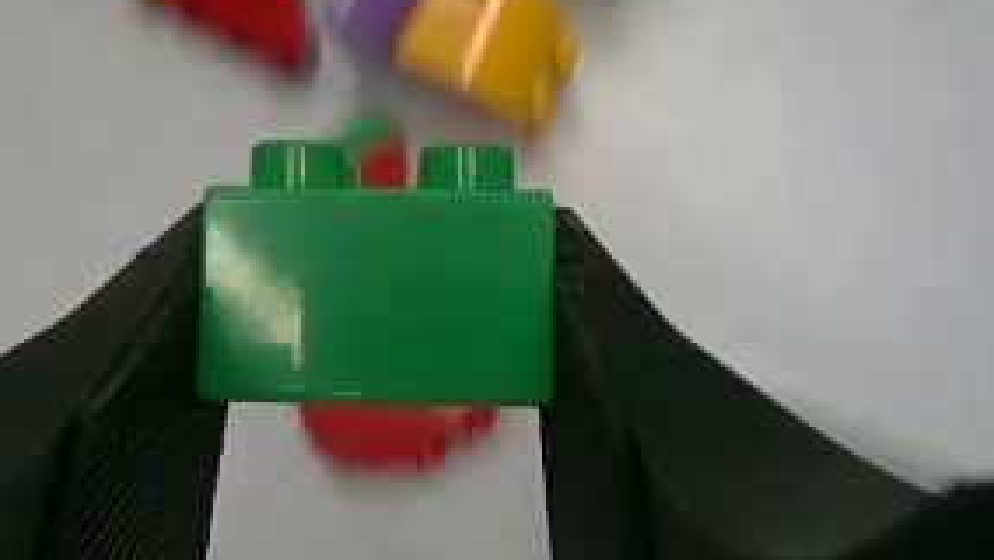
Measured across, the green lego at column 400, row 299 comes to 0.02 m.
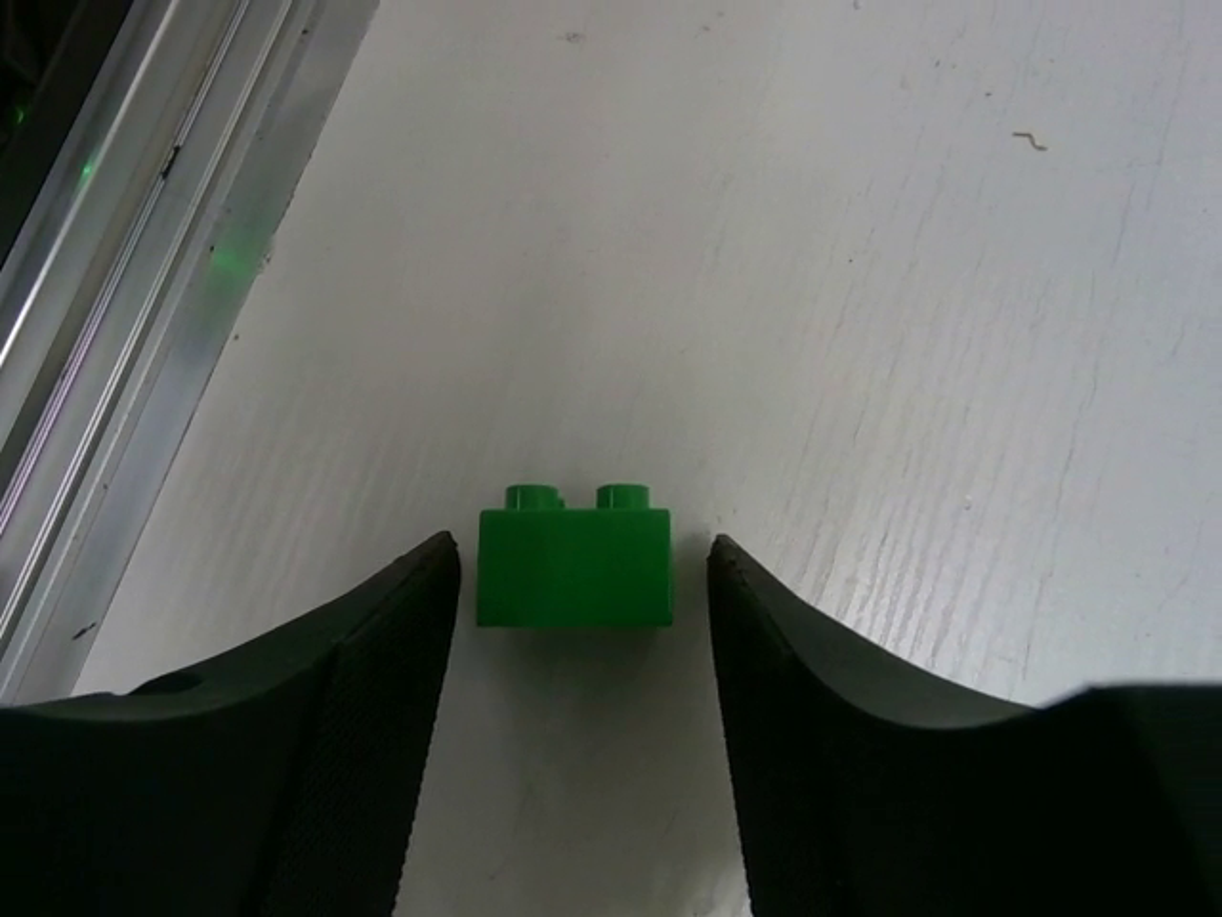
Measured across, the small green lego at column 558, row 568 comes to 0.02 m.
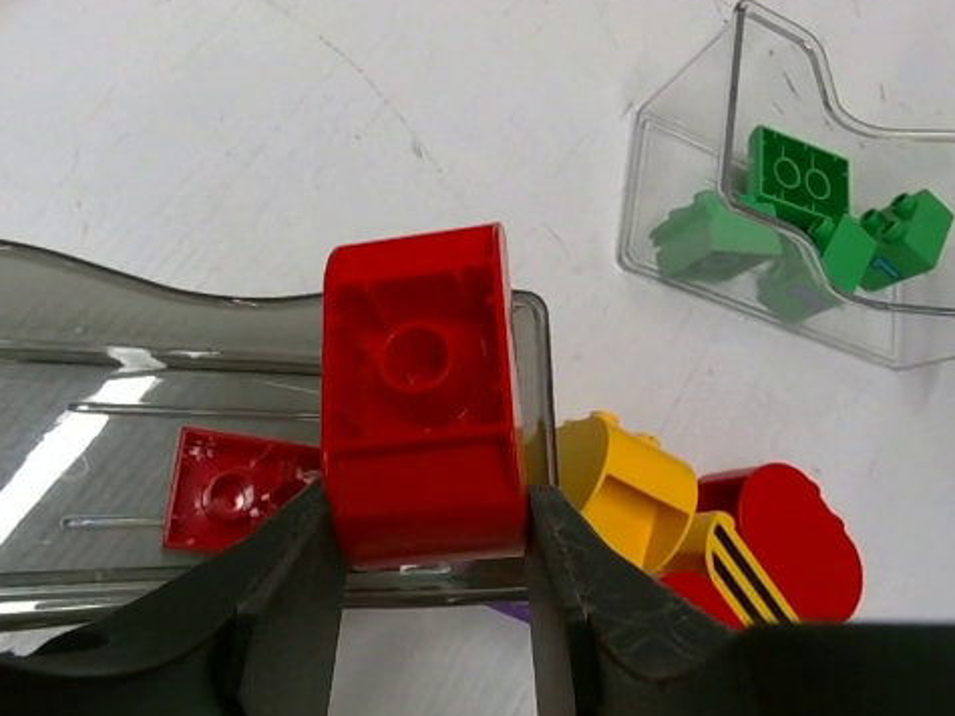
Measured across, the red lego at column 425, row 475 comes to 0.03 m.
